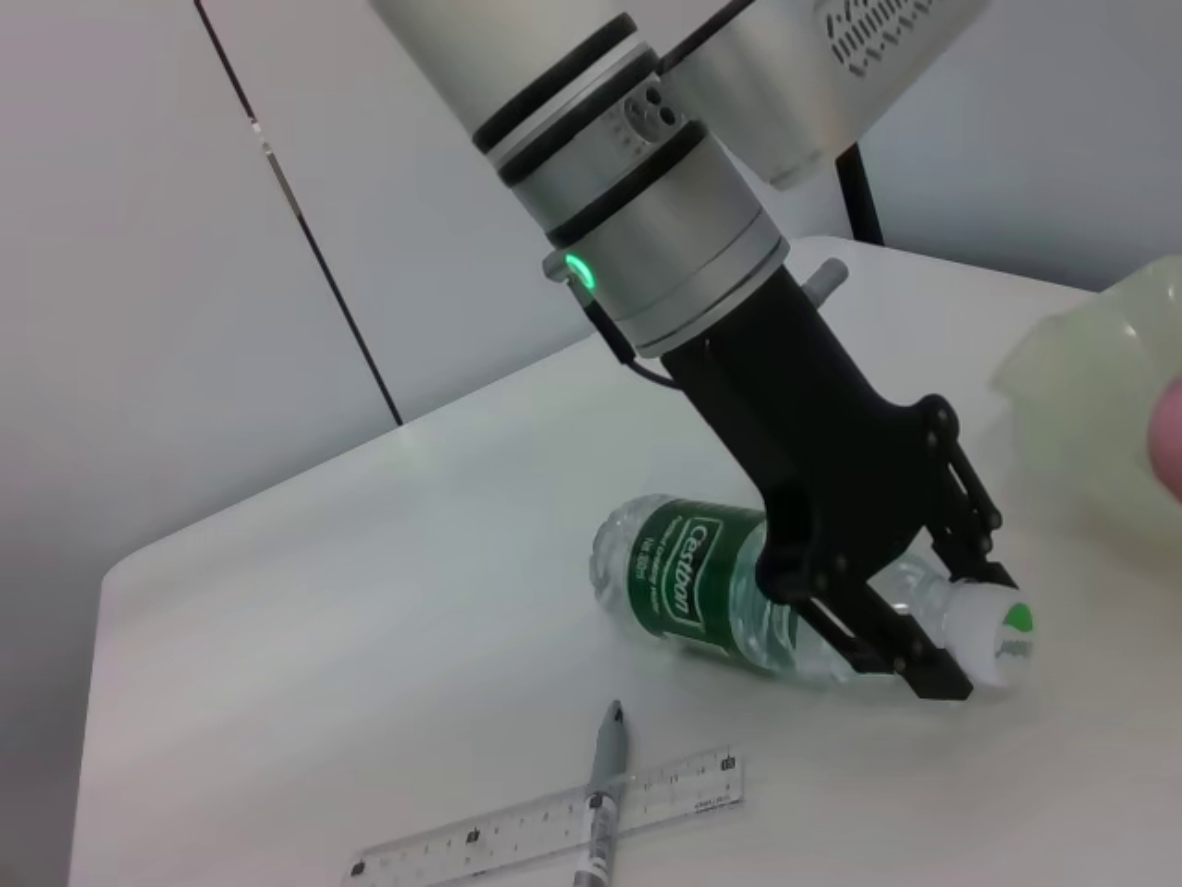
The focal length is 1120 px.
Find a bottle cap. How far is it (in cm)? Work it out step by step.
Position in the image: (990, 619)
Edges: (990, 584), (990, 686)
Apparent size = 686 − 584 = 102 px
True size ≈ 3.3 cm
Depth = focal length × true size / apparent size = 1120 × 3.3 / 102 = 36.2 cm
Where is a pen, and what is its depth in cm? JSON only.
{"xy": [604, 789], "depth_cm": 39.6}
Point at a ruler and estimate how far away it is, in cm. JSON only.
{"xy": [536, 830], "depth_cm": 40.1}
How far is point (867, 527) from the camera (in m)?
0.328
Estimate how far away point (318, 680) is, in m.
0.549
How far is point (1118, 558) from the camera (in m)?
0.426
